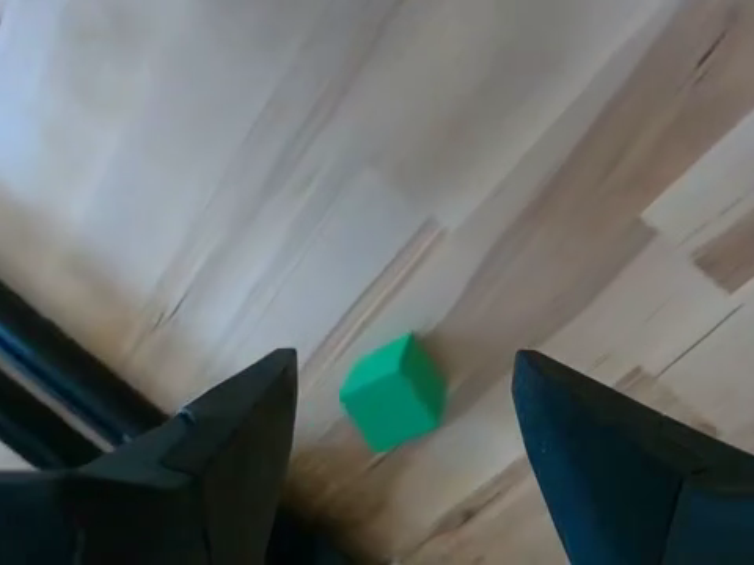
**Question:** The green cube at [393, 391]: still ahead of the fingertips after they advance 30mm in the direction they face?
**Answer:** yes

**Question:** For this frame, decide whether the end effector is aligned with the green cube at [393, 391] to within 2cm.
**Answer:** no

